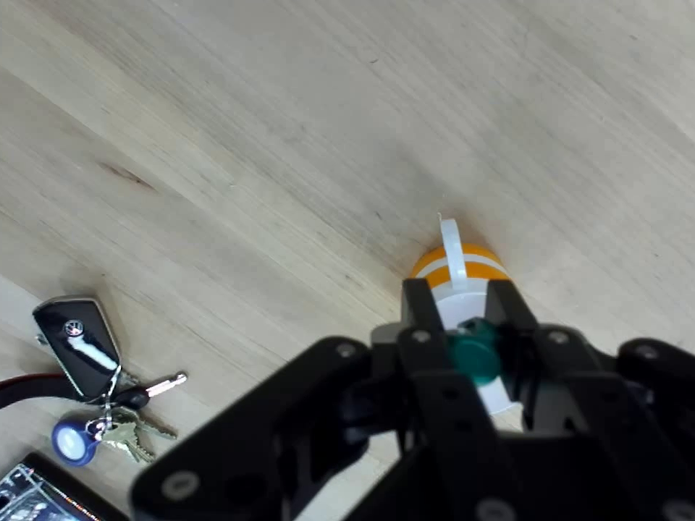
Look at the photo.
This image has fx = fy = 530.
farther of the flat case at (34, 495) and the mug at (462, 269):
The flat case.
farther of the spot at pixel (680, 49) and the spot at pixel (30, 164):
The spot at pixel (30, 164).
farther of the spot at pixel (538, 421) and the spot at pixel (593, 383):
The spot at pixel (538, 421).
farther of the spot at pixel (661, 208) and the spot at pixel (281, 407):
The spot at pixel (661, 208).
